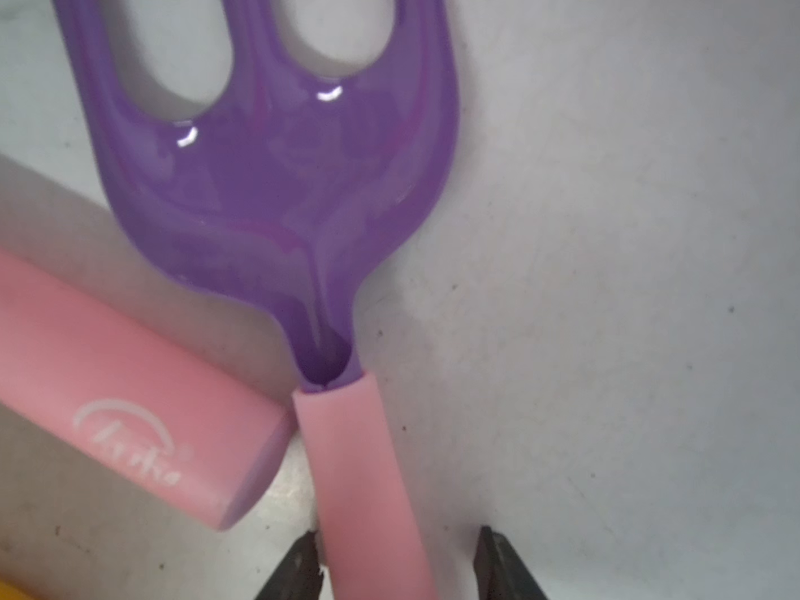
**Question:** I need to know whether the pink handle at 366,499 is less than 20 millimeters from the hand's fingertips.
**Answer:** No

